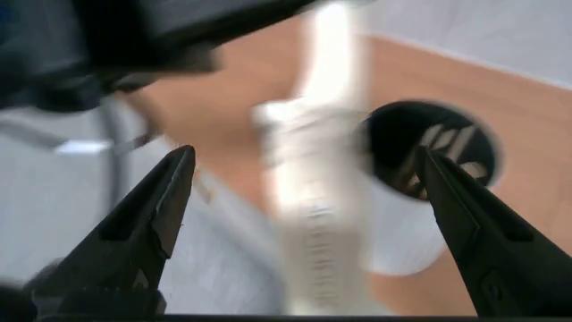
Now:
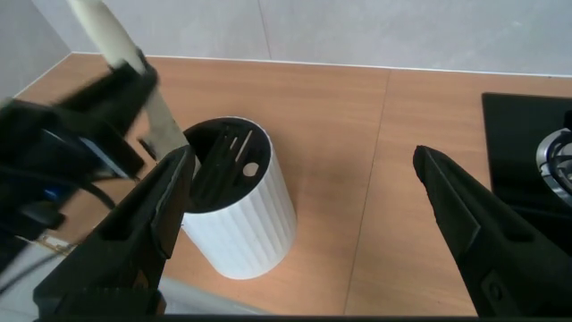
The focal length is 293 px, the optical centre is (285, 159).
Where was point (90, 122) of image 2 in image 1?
moved
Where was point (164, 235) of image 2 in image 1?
on the gripper
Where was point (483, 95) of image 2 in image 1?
out of view
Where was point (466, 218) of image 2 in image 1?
on the gripper
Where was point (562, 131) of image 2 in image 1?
out of view
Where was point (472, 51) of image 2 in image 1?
out of view
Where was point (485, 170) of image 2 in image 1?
out of view
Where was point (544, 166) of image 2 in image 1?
out of view
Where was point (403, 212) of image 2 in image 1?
out of view
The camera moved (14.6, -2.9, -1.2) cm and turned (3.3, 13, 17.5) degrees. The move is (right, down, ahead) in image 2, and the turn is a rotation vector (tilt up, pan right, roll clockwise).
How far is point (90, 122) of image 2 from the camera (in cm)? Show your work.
Same point in image 1: it moved, so can't triangulate
Depth ≈ 21.6 cm
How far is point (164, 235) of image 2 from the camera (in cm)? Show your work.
Same point in image 1: it moves with the camera, so can't triangulate
Depth ≈ 9.1 cm
